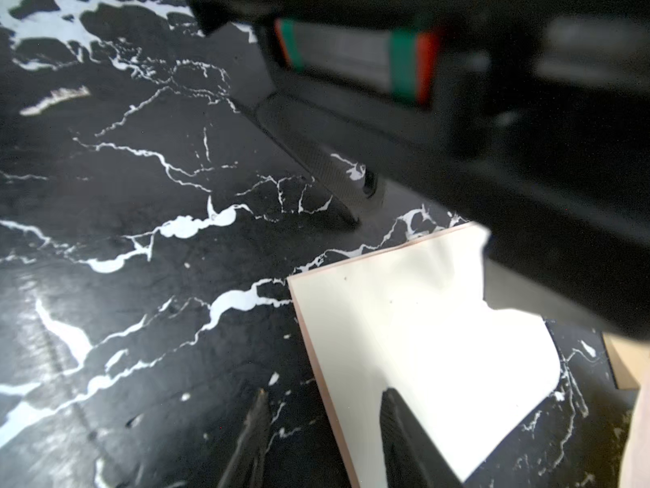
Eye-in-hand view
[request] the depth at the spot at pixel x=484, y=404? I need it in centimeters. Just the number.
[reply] 13.8
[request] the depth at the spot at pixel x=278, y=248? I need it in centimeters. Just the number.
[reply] 11.8
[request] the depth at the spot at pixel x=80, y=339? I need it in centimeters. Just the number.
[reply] 8.3
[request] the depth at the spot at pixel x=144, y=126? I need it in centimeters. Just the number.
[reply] 11.0
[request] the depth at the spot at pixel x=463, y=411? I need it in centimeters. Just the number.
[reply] 13.2
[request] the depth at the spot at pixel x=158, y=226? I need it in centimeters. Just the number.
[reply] 10.1
